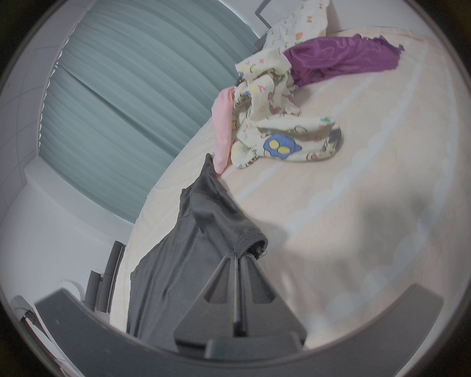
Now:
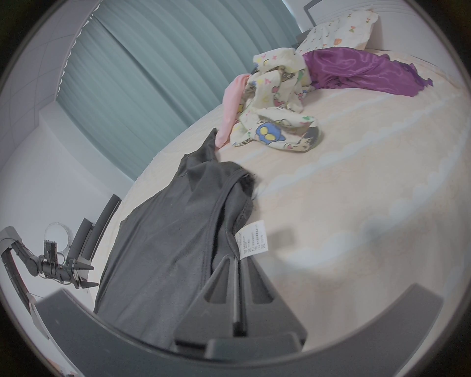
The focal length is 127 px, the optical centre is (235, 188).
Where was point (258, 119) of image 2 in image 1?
[259, 132]
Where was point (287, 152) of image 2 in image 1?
[310, 162]
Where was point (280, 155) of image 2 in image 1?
[303, 168]
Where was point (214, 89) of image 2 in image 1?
[191, 115]
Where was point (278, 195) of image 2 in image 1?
[325, 219]
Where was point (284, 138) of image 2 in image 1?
[300, 148]
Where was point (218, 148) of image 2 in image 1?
[219, 174]
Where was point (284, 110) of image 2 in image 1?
[289, 117]
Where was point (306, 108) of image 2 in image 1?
[302, 108]
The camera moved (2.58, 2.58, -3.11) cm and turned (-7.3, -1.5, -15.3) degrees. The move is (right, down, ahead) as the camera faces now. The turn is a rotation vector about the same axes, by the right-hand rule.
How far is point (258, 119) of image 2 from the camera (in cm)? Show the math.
In image 1: (259, 132)
Lens distortion: too large to triangulate
Depth by eye ~ 19.0 cm
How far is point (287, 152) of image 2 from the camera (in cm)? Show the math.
In image 1: (310, 162)
Lens distortion: too large to triangulate
Depth by eye ~ 15.2 cm
